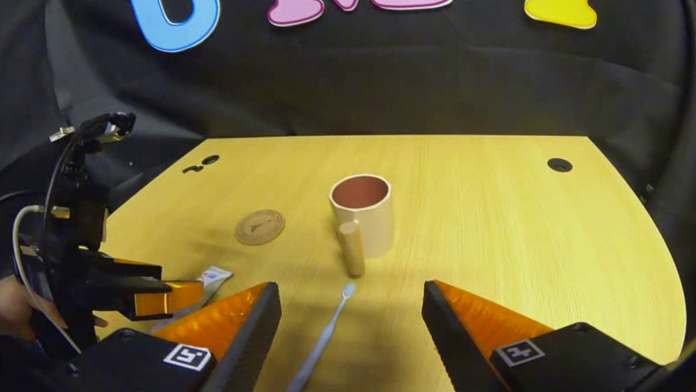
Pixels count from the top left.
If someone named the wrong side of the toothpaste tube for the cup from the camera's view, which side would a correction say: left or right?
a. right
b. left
a
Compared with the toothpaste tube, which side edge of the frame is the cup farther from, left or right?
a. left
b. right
a
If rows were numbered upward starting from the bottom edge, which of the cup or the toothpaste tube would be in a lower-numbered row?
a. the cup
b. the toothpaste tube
b
